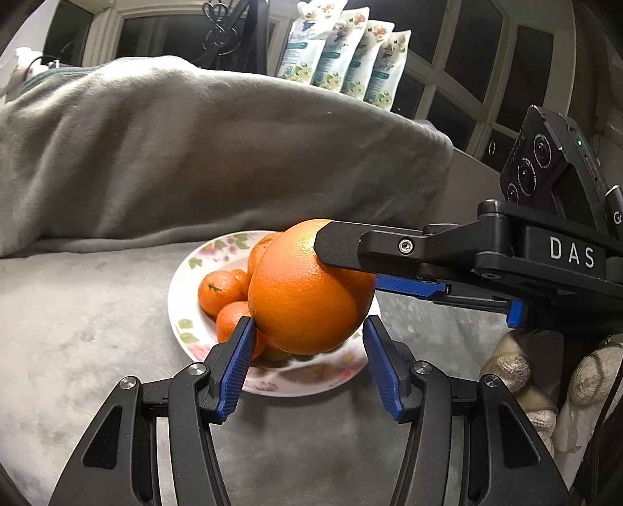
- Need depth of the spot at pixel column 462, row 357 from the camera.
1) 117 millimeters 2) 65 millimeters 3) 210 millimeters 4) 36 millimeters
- 3
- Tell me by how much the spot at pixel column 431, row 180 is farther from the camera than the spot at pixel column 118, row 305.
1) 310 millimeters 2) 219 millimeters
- 2
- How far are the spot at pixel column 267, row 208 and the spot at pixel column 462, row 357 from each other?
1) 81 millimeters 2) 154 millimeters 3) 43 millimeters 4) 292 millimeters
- 4
